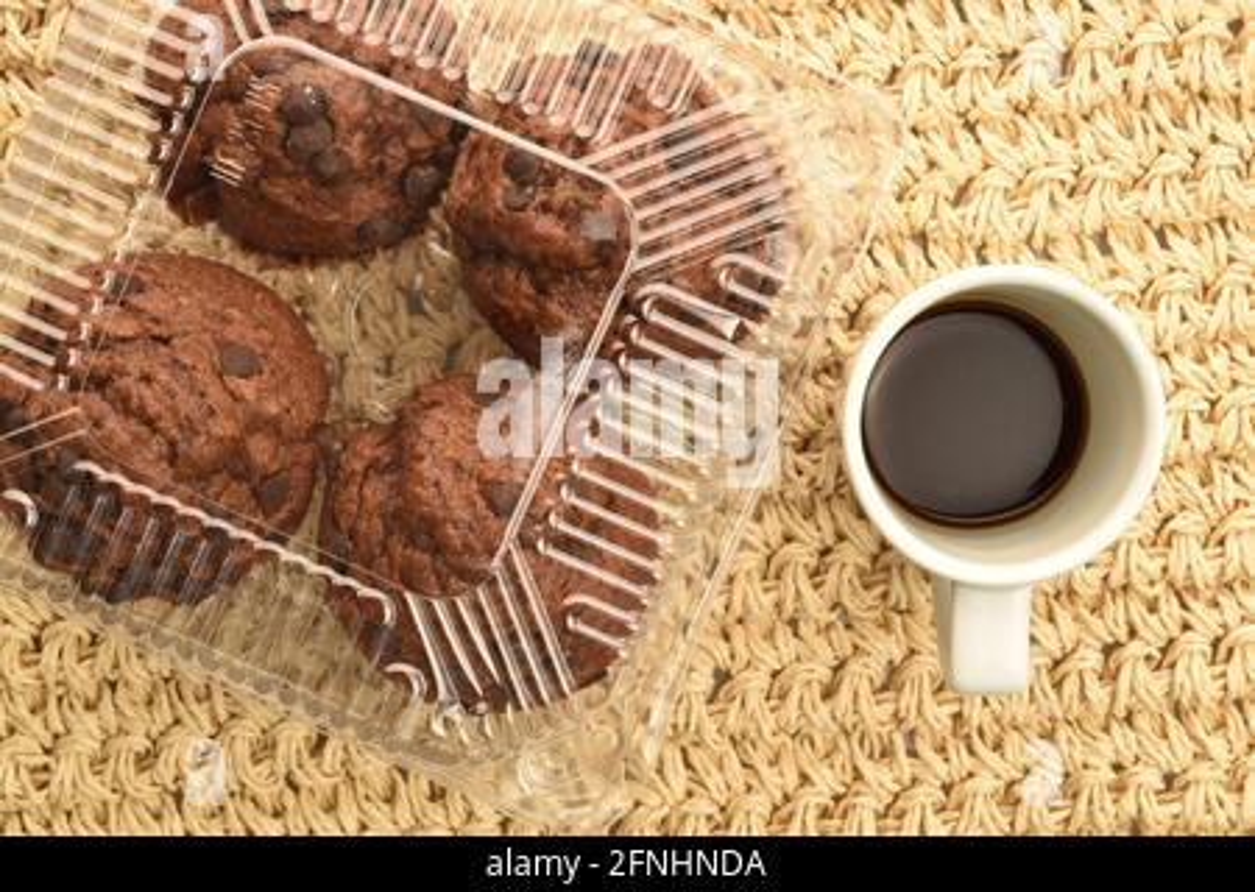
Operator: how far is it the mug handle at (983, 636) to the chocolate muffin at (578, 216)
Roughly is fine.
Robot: 151 mm
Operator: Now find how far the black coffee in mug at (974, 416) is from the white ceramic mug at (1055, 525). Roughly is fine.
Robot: 39 mm
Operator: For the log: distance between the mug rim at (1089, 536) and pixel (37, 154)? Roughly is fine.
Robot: 291 mm
